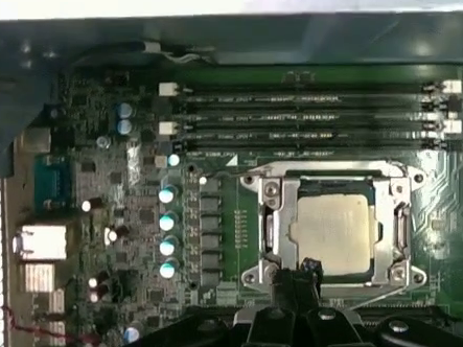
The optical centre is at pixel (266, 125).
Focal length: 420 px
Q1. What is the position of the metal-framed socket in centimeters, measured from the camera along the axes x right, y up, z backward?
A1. (0.2, -5.7, -22.7)

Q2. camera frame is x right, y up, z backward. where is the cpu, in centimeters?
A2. (3.4, -5.8, -22.4)

